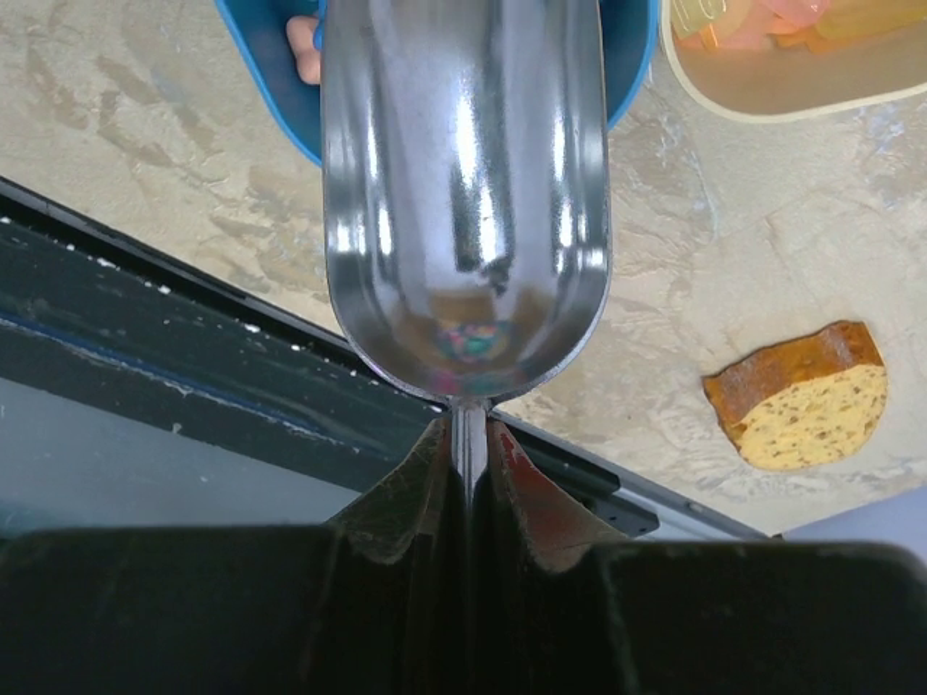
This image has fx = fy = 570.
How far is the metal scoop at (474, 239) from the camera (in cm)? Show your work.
Physical size ≈ 5.7 cm
Edge pixels: (328, 244), (609, 236)
Apparent size = √((609 − 328)² + (244 − 236)²) = 281 px
Distance = focal length × physical size / apparent size = 570 × 5.7 / 281 = 11.6 cm
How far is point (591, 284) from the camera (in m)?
0.12
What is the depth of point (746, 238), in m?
0.25
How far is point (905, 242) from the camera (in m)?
0.25
